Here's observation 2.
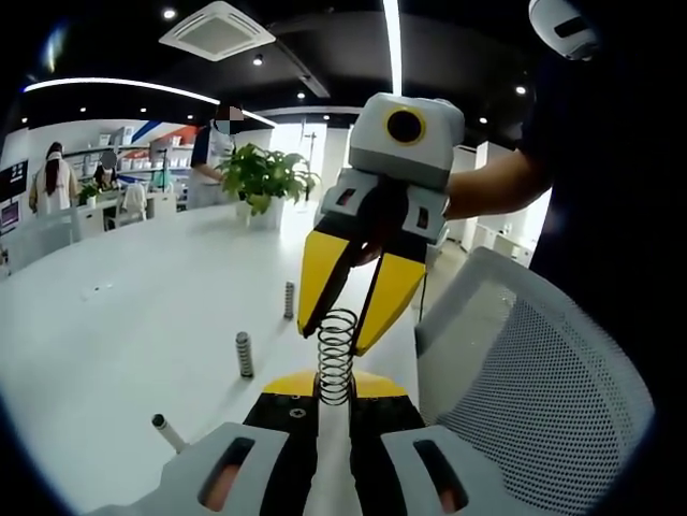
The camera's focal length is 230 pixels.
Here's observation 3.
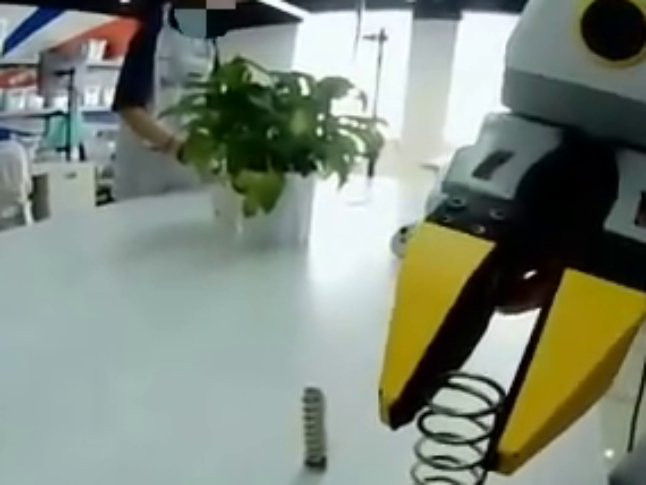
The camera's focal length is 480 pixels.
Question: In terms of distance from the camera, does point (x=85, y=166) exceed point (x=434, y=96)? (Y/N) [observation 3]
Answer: N

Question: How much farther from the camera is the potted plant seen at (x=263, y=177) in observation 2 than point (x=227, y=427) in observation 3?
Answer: 415 mm

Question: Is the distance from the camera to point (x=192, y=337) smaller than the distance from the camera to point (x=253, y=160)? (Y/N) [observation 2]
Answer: Y

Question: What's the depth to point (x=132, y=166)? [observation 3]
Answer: approx. 1487 mm

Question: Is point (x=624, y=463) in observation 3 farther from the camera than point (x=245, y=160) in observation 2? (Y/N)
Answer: N

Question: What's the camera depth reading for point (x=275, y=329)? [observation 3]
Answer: approx. 505 mm

